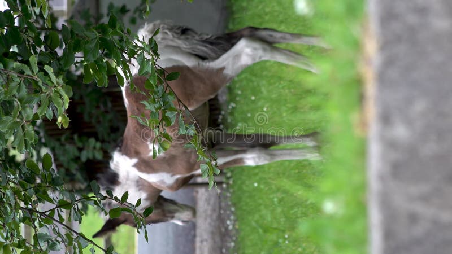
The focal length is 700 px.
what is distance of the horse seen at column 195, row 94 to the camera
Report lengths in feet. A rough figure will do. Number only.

11

